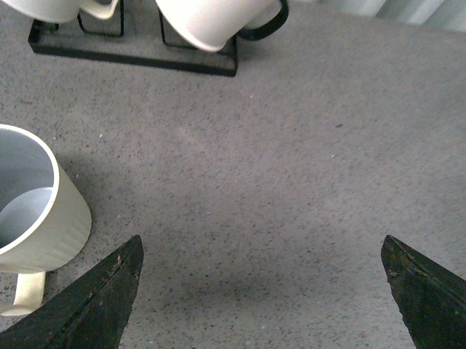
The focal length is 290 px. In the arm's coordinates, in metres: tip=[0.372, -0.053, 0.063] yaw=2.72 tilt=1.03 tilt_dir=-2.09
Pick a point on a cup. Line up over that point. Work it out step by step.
Cup: pixel (46, 221)
Going straight down, the gripper lands at: (206, 296)
Gap right in the image ~ -0.101 m
Gap up in the image ~ 0.026 m
Image right, in the arm's axes = (cos(yaw), sin(yaw)) = (cos(2.72), sin(2.72)) = (-0.912, 0.409)
Image up, in the arm's axes = (-sin(yaw), cos(yaw)) = (-0.409, -0.912)
Move = gap right * image right + gap up * image up = -0.101 * (-0.912, 0.409) + 0.026 * (-0.409, -0.912) = (0.081, -0.065) m
New position = tip + move = (0.372, -0.053) + (0.081, -0.065) = (0.453, -0.118) m
Distance to move = sqrt(0.081**2 + (-0.065)**2) = 0.104 m
Lined up before moving (within 0.02 m)? 0.104 >= 0.02, so no
